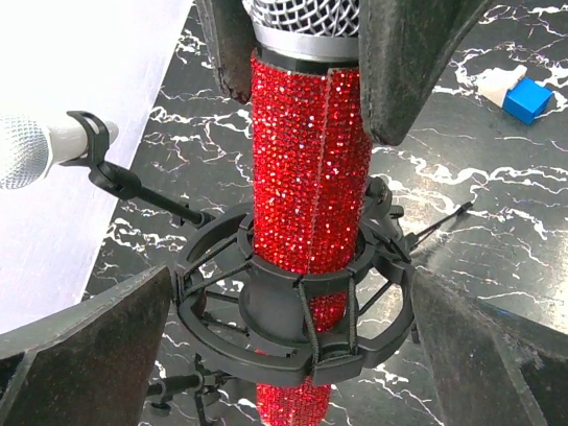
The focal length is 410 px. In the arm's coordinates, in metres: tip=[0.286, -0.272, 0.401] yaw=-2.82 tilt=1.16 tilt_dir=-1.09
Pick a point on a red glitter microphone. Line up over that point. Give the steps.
Red glitter microphone: pixel (311, 146)
Spot straight below the gripper: (291, 278)
Gap right in the picture ≈ 0.021 m
Gap up in the picture ≈ 0.029 m
Picture right, in the arm's axes = (cos(yaw), sin(yaw)) = (cos(-2.82), sin(-2.82)) = (-0.949, -0.316)
Picture up, in the arm's axes = (-sin(yaw), cos(yaw)) = (0.316, -0.949)
Move = gap right × picture right + gap up × picture up = 0.021 × (-0.949, -0.316) + 0.029 × (0.316, -0.949) = (-0.011, -0.034) m
Target = tip + move = (0.286, -0.272) + (-0.011, -0.034) = (0.275, -0.306) m
Distance to move = √((-0.011)² + (-0.034)²) = 0.036 m
Lined up before moving (within 0.02 m)? 0.036 ≥ 0.02, so no
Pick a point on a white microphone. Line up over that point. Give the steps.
White microphone: pixel (15, 147)
Spot straight below the gripper: (291, 278)
Gap right in the picture ≈ -0.143 m
Gap up in the picture ≈ 0.069 m
Picture right, in the arm's axes = (cos(yaw), sin(yaw)) = (cos(-2.82), sin(-2.82)) = (-0.949, -0.316)
Picture up, in the arm's axes = (-sin(yaw), cos(yaw)) = (0.316, -0.949)
Move = gap right × picture right + gap up × picture up = -0.143 × (-0.949, -0.316) + 0.069 × (0.316, -0.949) = (0.158, -0.020) m
Target = tip + move = (0.286, -0.272) + (0.158, -0.020) = (0.444, -0.292) m
Distance to move = √(0.158² + (-0.020)²) = 0.159 m
Lined up before moving (within 0.02 m)? 0.159 ≥ 0.02, so no
